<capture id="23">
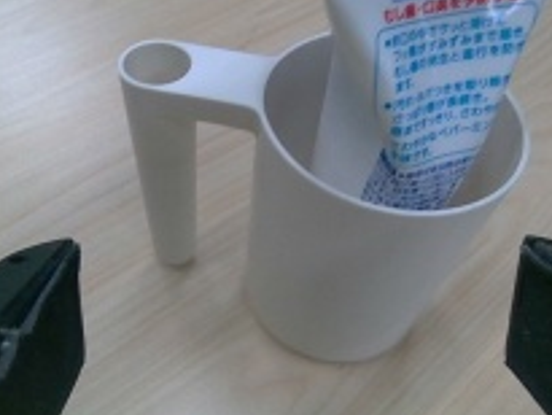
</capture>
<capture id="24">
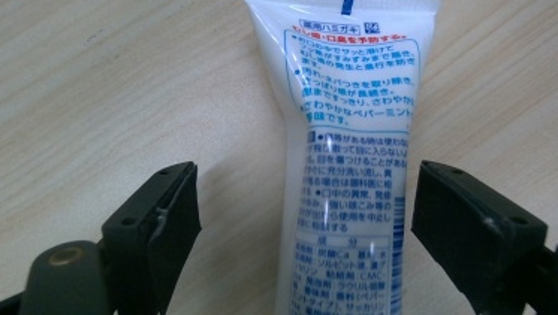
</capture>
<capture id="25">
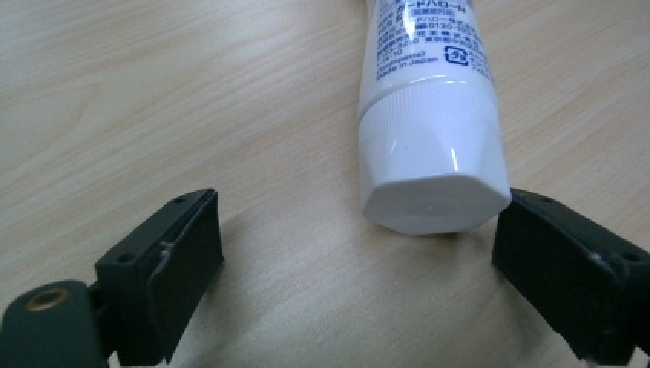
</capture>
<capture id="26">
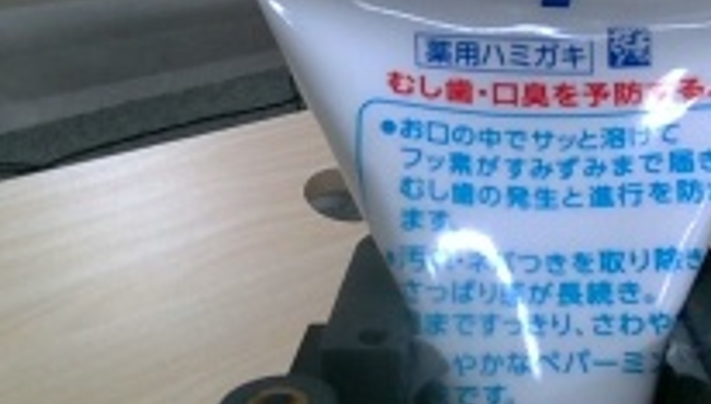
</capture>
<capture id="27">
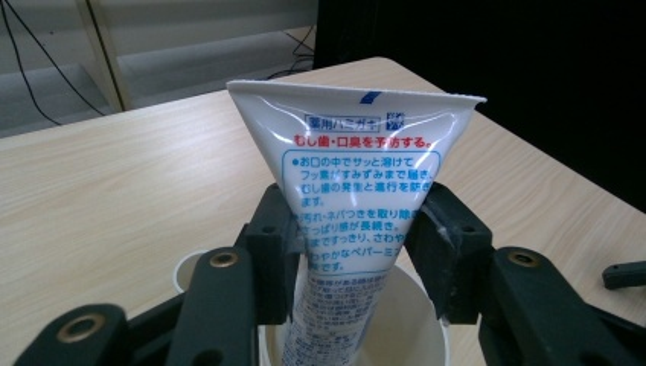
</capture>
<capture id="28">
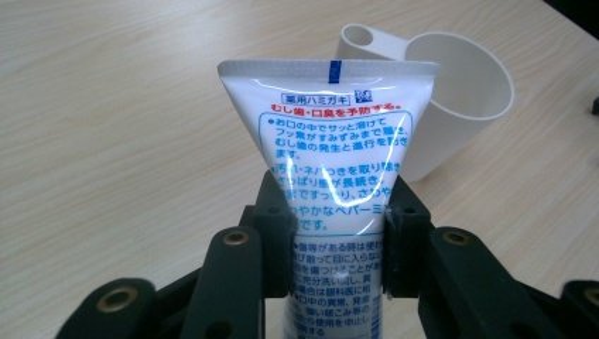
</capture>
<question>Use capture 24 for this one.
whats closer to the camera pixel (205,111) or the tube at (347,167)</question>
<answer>the tube at (347,167)</answer>
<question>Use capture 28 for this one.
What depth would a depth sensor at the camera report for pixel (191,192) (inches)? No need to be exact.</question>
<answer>roughly 9 in</answer>
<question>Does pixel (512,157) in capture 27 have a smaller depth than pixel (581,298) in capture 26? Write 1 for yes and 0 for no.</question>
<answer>0</answer>
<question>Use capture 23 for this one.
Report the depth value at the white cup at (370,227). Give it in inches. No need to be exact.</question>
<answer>roughly 6 in</answer>
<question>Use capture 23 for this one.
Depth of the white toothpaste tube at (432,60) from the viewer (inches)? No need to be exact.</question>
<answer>roughly 5 in</answer>
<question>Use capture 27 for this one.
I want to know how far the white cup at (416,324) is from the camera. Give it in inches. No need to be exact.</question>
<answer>roughly 6 in</answer>
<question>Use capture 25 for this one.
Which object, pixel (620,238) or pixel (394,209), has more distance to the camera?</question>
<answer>pixel (394,209)</answer>
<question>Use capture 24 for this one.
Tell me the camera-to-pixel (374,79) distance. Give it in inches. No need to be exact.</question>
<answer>roughly 3 in</answer>
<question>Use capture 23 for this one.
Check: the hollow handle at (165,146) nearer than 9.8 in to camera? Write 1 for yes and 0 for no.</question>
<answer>1</answer>
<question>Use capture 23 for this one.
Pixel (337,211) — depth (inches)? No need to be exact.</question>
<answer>roughly 6 in</answer>
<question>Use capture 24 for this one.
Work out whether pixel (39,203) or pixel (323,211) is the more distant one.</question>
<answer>pixel (39,203)</answer>
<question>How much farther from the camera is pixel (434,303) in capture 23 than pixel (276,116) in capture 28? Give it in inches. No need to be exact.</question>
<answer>6 in</answer>
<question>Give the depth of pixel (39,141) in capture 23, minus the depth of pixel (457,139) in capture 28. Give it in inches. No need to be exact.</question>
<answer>3 in</answer>
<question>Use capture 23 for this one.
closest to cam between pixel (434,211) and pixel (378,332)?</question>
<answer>pixel (434,211)</answer>
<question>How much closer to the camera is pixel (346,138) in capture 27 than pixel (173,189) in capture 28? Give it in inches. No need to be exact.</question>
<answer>6 in</answer>
